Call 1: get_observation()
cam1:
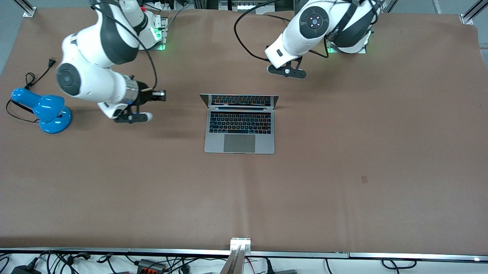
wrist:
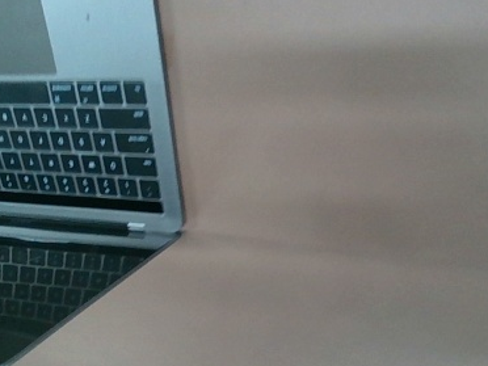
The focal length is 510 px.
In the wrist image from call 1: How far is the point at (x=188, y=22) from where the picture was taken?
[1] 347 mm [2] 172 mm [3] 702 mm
[1] 347 mm
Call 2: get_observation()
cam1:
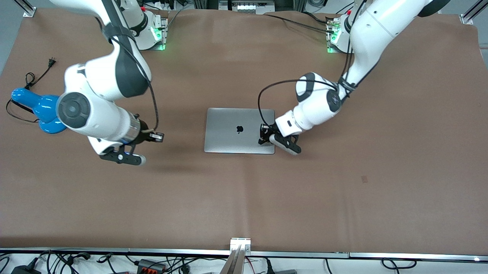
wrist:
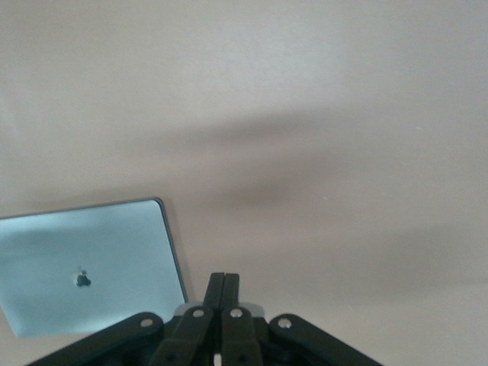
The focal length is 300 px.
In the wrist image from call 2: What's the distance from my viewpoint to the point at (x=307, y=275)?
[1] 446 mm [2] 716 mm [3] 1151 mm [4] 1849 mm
[1] 446 mm
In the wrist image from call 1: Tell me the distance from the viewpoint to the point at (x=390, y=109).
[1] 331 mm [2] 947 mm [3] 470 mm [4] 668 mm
[1] 331 mm
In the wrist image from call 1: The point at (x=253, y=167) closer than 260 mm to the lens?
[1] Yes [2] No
[2] No
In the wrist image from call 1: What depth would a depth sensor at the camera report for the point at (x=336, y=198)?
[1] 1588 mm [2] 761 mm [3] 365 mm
[3] 365 mm
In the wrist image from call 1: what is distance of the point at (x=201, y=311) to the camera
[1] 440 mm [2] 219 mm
[1] 440 mm
